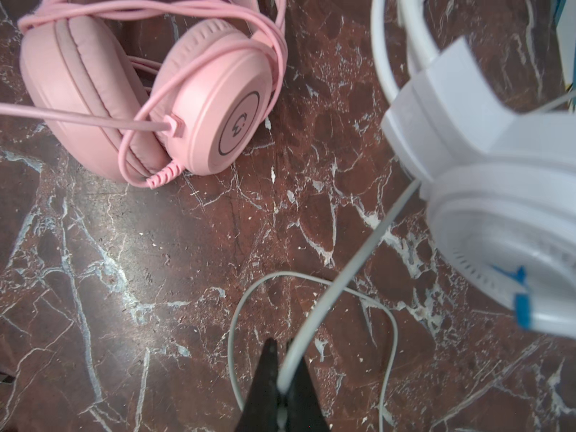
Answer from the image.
Comparing pixel column 160, row 84 with pixel column 233, row 198, the nearer to the camera is pixel column 160, row 84.
Between pixel column 31, row 259 and pixel column 190, row 175, the distance is 0.15 m.
Between pixel column 332, row 372 and pixel column 190, row 175, the object deeper in the scene is pixel column 332, row 372.
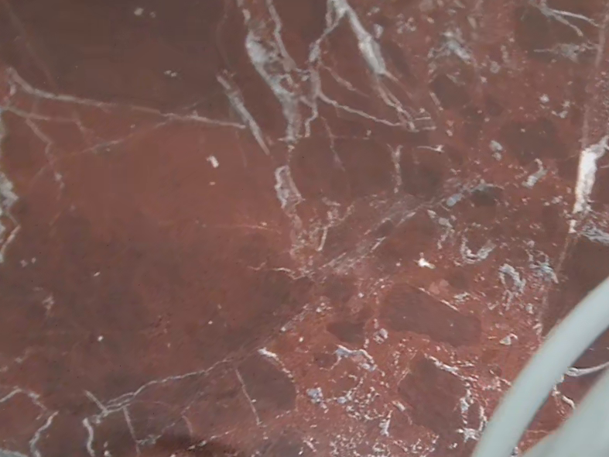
Between pixel column 157, row 77 and pixel column 535, row 265, the distance is 0.19 m.
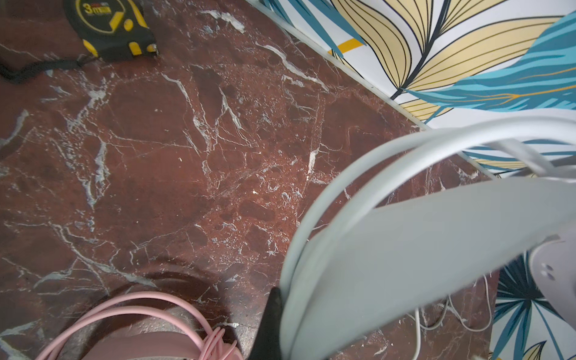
Between pixel column 472, row 273 and pixel column 336, row 112, the distance is 0.32 m.
